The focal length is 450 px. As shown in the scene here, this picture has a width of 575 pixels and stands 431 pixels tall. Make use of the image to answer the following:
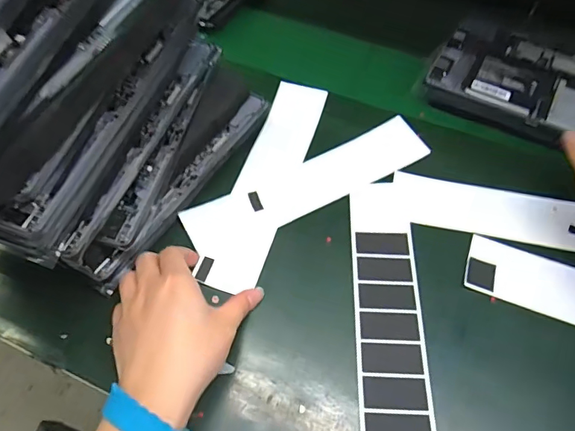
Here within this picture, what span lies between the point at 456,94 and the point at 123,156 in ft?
1.22

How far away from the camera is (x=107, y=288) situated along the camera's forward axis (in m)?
0.38

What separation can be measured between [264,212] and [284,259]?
0.181 ft

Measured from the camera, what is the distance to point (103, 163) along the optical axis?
1.114 ft

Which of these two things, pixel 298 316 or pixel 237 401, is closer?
pixel 237 401

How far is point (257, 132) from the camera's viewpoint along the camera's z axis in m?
0.50

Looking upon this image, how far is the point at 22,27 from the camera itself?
25.3 centimetres

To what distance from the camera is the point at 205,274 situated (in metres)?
0.40

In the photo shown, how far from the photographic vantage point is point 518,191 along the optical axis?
46.2 centimetres

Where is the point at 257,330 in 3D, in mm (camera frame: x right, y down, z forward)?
(-26, 98, 378)

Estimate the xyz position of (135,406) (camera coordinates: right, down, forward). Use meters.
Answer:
(-0.096, 0.121, 0.283)

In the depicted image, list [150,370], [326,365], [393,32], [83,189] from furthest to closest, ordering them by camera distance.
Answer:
[393,32] → [326,365] → [83,189] → [150,370]

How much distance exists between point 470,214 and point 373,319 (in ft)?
0.49

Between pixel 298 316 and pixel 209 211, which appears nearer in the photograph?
pixel 298 316

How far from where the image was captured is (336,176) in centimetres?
46.8

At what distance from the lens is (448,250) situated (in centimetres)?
41.9

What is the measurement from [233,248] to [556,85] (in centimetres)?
42.2

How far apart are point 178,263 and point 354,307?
6.08 inches

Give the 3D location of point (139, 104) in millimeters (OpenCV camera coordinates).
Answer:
(-120, -90, 363)

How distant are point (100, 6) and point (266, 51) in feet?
1.00

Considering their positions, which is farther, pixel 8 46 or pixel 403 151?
pixel 403 151

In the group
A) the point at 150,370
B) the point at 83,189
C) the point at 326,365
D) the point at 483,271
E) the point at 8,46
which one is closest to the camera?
the point at 8,46

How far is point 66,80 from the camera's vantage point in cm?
27.6
